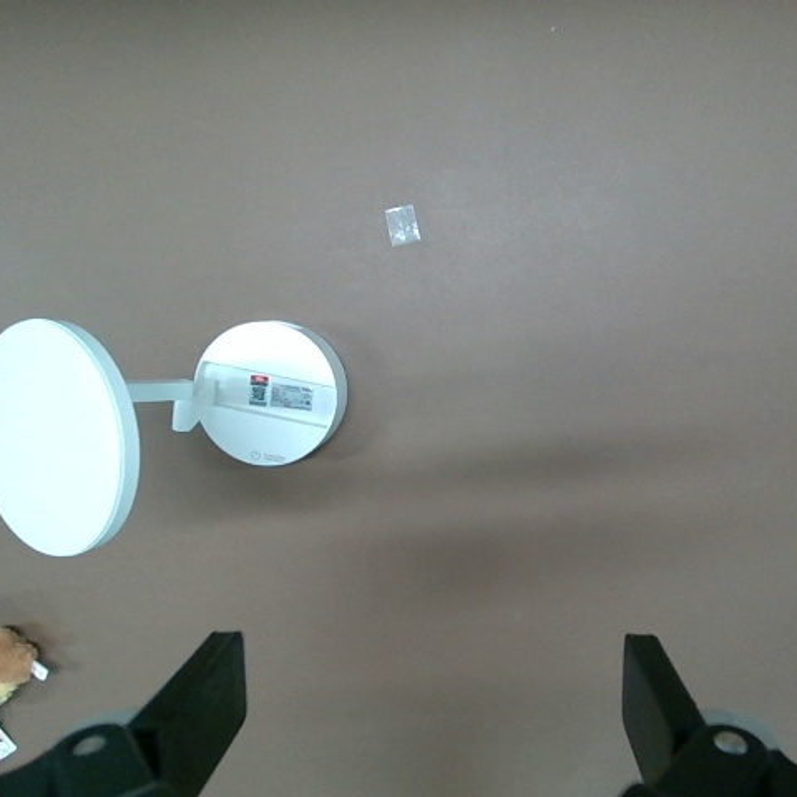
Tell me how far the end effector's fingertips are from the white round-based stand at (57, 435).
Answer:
24 centimetres
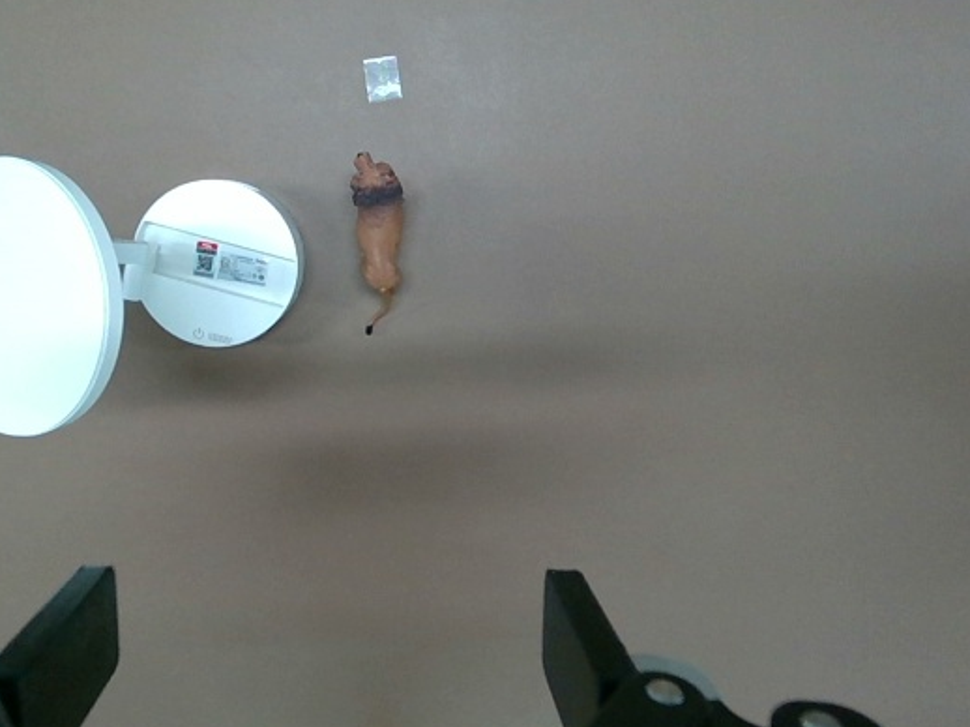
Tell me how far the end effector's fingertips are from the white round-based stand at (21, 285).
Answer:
20 centimetres
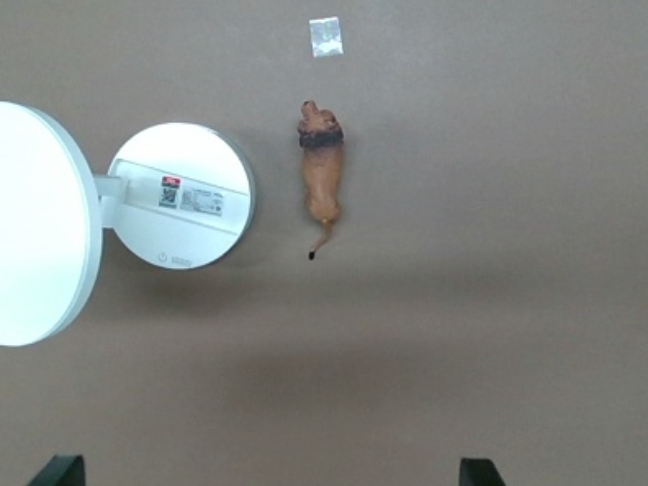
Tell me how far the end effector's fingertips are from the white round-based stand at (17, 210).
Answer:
20 centimetres
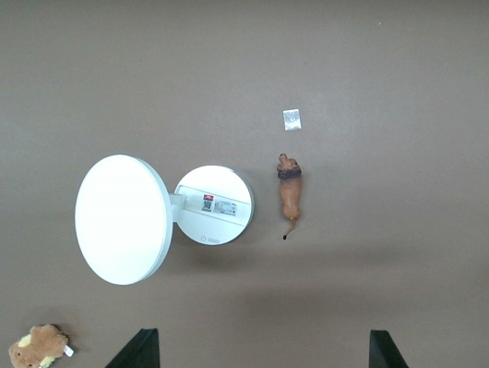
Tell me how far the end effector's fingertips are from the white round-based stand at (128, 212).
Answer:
21 centimetres
